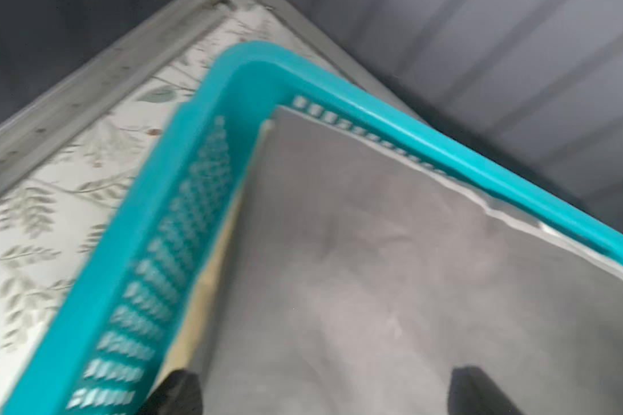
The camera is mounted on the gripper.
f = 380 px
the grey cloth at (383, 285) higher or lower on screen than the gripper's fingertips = Higher.
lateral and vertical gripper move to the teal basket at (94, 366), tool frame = 4 in to the left / 2 in down.
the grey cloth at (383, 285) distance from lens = 8 in.
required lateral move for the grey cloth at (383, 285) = Right.
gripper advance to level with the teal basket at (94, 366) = 2 in.
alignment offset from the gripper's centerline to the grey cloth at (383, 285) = 1 in to the right / 2 in down.
